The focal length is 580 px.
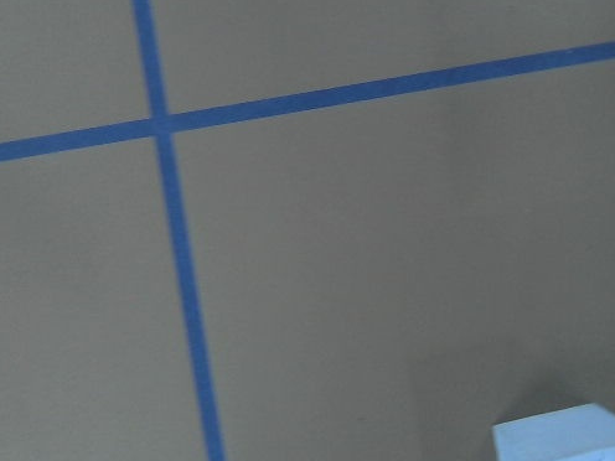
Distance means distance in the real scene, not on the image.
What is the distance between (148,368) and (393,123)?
0.646 ft

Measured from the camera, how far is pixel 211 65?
325mm

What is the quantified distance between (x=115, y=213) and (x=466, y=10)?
9.05 inches

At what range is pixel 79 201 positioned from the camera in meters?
0.325

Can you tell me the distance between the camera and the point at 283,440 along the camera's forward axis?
330 mm

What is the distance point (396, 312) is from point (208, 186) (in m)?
0.129

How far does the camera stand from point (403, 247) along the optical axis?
0.330 meters

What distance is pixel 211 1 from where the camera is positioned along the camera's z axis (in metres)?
0.324

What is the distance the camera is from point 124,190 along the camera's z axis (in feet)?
1.067

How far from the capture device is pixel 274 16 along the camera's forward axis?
0.325 m

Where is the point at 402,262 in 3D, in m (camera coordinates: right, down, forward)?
(0.055, 0.018, 0.330)

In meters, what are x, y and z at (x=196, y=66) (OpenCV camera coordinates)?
(-0.062, -0.092, 0.325)

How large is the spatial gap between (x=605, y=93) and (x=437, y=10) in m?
0.110

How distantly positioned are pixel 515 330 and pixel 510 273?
3.4 cm

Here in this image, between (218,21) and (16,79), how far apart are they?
0.116 metres

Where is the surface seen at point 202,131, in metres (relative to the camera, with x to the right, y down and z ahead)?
(-0.059, -0.055, 0.326)

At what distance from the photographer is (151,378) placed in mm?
328

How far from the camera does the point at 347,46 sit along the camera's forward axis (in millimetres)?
327
